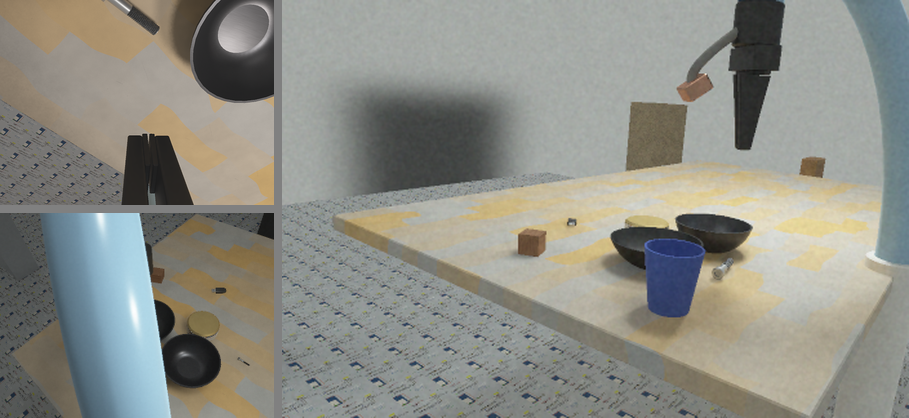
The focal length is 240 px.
Tell me the distance from the viewpoint to the bolt at (135, 15).
~25.4 cm

Tell me the distance from the viewpoint to the bowl at (250, 48).
~29.5 cm

Tell me the distance from the viewpoint to pixel (118, 158).
~40.8 cm

Tell me the distance from the viewpoint to pixel (259, 73).
~29.6 cm

Tell me the distance from the viewpoint to pixel (106, 27).
~27.3 cm

